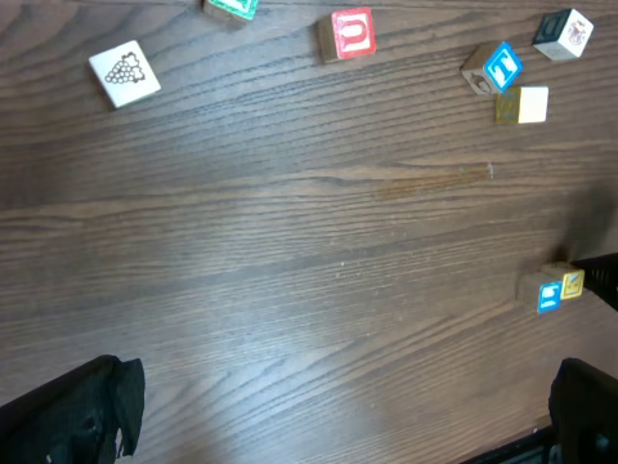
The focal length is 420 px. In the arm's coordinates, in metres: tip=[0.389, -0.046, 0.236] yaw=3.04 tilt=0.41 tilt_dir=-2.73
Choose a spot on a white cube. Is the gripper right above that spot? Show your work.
White cube: at (564, 32)
Going straight down, the gripper lands at: (212, 198)
Error right in the image ≈ 0.293 m
Error up in the image ≈ 0.133 m
Image right, in the arm's axes = (cos(yaw), sin(yaw)) = (cos(3.04), sin(3.04)) = (-0.995, 0.101)
Image up, in the arm's axes = (-sin(yaw), cos(yaw)) = (-0.101, -0.995)
Move = error right · image right + error up · image up = 0.293 · (-0.995, 0.101) + 0.133 · (-0.101, -0.995) = (-0.305, -0.103) m
Goal = tip + move = (0.389, -0.046) + (-0.305, -0.103) = (0.084, -0.149) m
Length of the move = √((-0.305)² + (-0.103)²) = 0.322 m
Lined up (within 0.02 m)? 0.322 ≥ 0.02, so no
